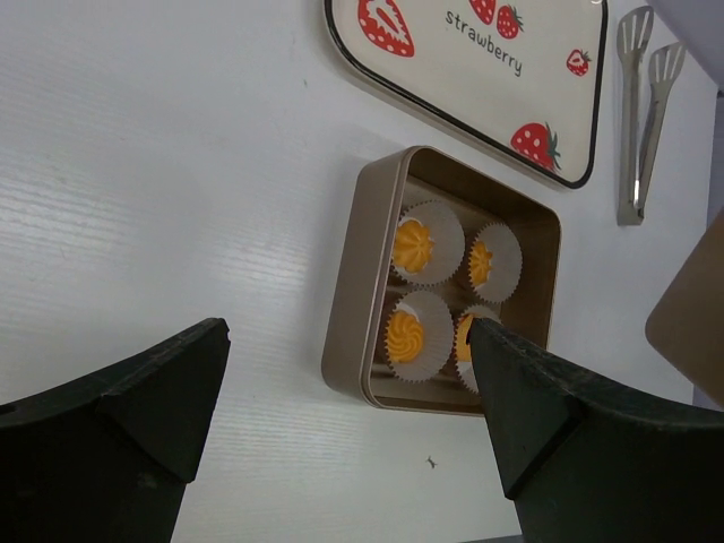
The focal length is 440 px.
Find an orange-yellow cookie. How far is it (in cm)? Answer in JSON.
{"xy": [413, 243], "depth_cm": 35.5}
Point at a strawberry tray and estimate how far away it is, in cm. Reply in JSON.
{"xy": [509, 70], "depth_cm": 44.3}
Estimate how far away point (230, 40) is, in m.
0.290
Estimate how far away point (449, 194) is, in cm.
39.4
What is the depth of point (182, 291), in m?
0.272
